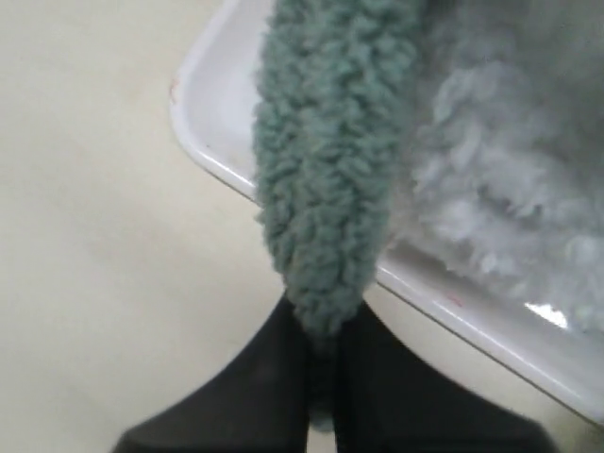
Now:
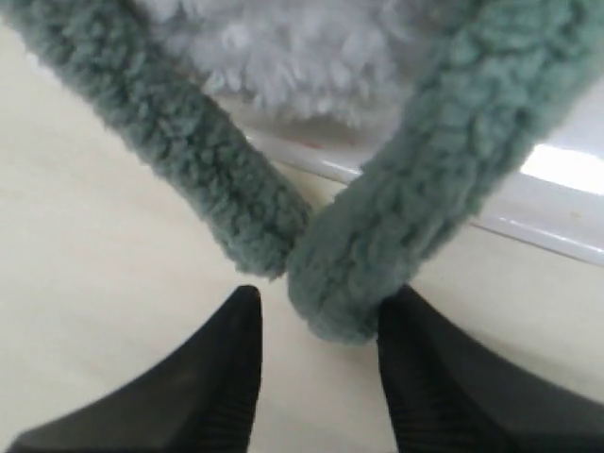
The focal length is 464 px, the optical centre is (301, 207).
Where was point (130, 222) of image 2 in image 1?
[233, 319]
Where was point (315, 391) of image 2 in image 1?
out of view
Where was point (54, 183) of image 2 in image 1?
[159, 255]
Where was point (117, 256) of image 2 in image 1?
[208, 351]
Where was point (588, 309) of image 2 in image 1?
out of view
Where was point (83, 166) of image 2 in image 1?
[197, 247]
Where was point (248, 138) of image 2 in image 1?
[386, 272]
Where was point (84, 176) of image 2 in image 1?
[195, 257]
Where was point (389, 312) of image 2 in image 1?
on the gripper
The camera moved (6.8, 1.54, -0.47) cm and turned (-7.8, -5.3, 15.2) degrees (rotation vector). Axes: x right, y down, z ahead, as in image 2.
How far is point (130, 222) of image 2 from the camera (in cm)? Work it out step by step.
Same point in image 1: (233, 319)
Lens distortion: small
Corrected for the turn = (233, 319) rotated by (7.8, 5.3, -15.2) degrees = (300, 262)
Parallax in x = 300 − 130 = 170 px
Pixels from centre = 300 − 301 = -1 px
Depth = (focal length × move right − pixels from centre × move ahead) ÷ parallax = (464 × 6.8 − (-1) × (-0.47)) ÷ 170 = (3155.2 − 0.47) ÷ 170 = 3154.73 ÷ 170 = 18.6 cm
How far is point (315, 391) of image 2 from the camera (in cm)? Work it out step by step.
Same point in image 1: out of view, so can't triangulate
Estimated depth ≈ 16.7 cm
